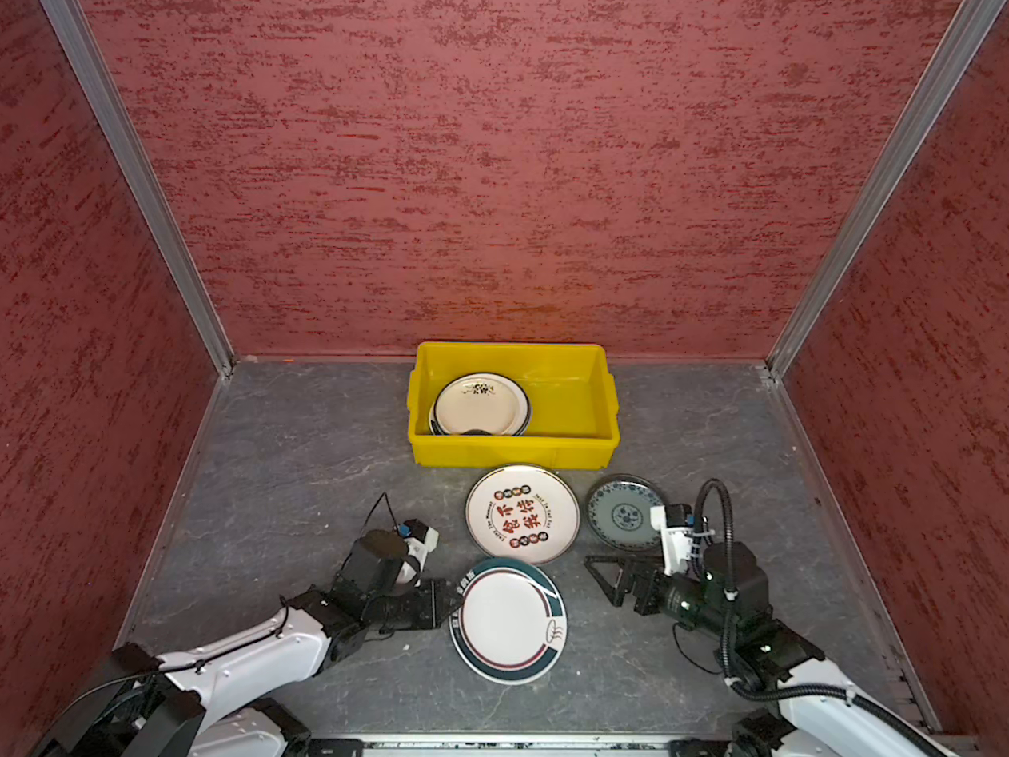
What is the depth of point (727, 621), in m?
0.640
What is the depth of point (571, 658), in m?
0.851
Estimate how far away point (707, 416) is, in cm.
116.3
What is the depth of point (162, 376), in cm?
104.4
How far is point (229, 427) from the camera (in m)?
1.132
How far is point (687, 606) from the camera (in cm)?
71.3
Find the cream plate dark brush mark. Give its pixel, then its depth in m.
(468, 403), 1.112 m
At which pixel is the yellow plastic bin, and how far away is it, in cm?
(574, 402), 115.0 cm
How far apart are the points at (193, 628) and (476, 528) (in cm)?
45.9
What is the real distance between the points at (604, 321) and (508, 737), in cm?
79.2
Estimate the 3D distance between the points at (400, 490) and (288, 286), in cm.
46.2
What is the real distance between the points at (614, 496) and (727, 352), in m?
0.496
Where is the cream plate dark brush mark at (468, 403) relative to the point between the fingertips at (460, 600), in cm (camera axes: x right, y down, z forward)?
0.9, -29.8, 25.5
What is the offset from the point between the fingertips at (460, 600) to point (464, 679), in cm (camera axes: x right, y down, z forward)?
0.7, 10.5, -2.7
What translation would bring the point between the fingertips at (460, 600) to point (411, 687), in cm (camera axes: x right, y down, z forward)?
-6.9, 11.4, -3.1
